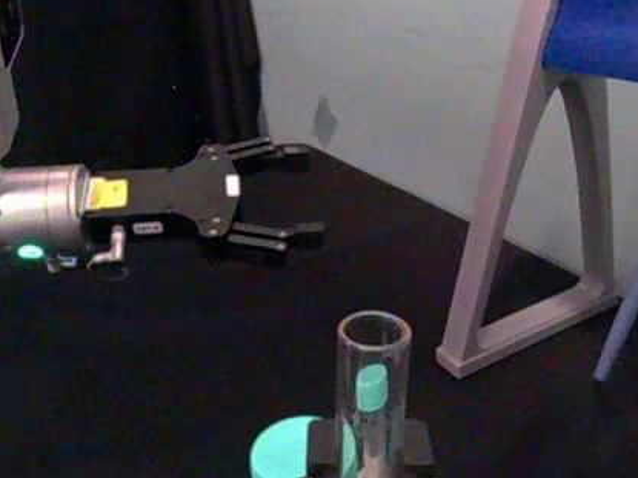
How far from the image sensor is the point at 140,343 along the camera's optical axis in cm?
47.6

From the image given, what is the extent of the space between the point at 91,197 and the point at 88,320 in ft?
0.55

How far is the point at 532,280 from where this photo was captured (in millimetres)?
519

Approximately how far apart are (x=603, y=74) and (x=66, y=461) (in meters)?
0.38

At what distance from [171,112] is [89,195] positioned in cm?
62.0

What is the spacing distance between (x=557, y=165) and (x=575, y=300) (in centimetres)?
12.6

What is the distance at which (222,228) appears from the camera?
1.225 feet

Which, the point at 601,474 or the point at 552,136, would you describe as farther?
the point at 552,136

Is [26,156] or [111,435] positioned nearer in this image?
[111,435]

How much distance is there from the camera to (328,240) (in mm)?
619

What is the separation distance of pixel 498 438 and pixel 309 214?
1.220ft

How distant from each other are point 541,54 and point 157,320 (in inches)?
13.89

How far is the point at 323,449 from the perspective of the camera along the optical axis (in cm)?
14.5

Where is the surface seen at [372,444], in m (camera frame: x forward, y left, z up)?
(0.139, -0.012, -0.048)

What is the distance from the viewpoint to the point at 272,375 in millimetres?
427

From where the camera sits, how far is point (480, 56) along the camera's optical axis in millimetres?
559

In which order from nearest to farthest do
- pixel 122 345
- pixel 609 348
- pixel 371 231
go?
pixel 609 348, pixel 122 345, pixel 371 231

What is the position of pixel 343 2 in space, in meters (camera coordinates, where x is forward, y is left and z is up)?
(0.727, -0.030, 0.284)

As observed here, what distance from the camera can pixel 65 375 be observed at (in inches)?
17.49

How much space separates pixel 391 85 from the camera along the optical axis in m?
0.70

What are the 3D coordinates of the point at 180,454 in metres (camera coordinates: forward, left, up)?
(0.365, 0.083, -0.130)

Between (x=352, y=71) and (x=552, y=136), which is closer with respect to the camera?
(x=552, y=136)

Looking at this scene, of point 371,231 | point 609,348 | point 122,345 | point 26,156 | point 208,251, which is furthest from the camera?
point 26,156
